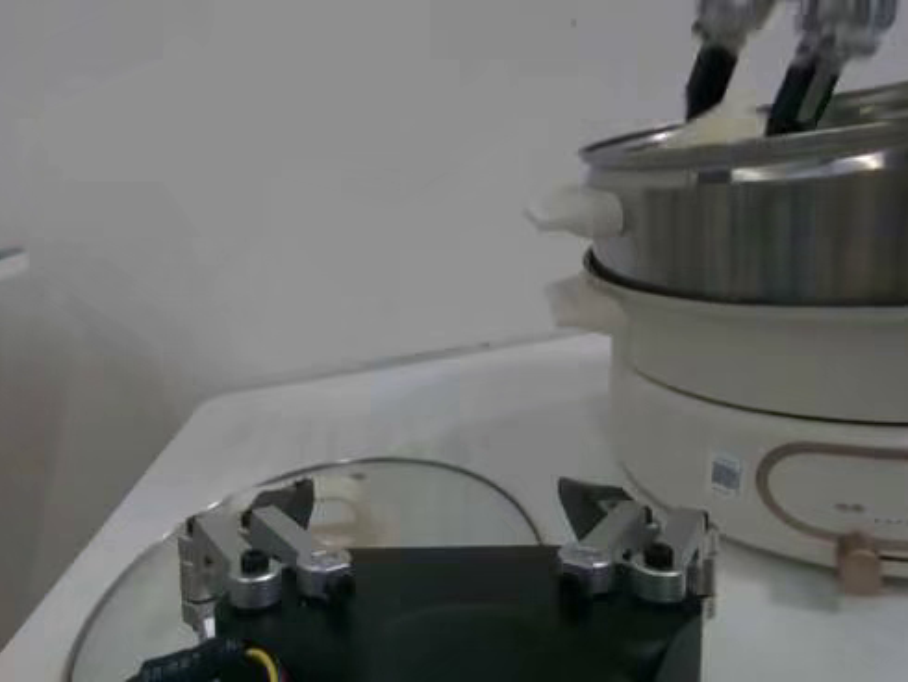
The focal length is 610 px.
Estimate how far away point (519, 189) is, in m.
0.66
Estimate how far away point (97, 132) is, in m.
0.64
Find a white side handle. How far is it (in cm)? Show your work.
Location: (579, 212)
Endpoints: (536, 203), (623, 219)
Span in the image = sqrt((623 - 536)^2 + (219 - 203)^2) = 88 px
Real span ≈ 5.3 cm
Depth = focal length * real span / span in the image = 610 * 5.3 / 88 = 36.7 cm
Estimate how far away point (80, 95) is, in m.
0.63
